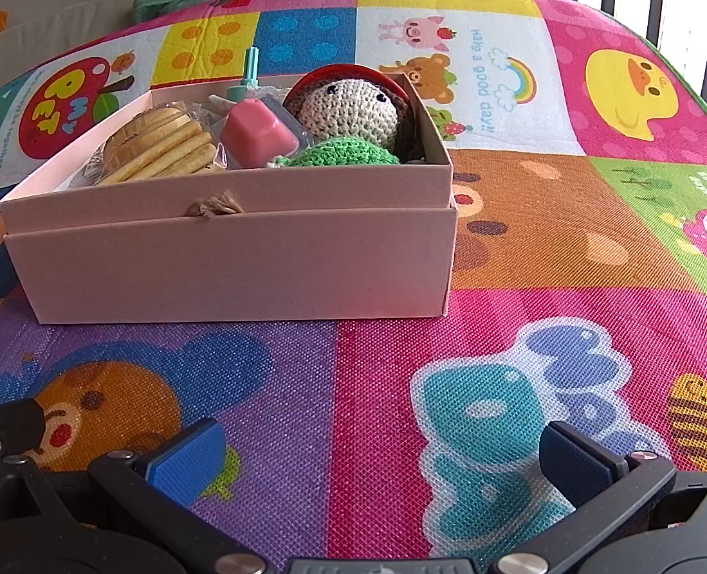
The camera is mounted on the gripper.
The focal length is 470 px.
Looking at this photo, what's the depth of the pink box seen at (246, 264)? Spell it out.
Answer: Eighteen centimetres.
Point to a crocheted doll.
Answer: (352, 107)
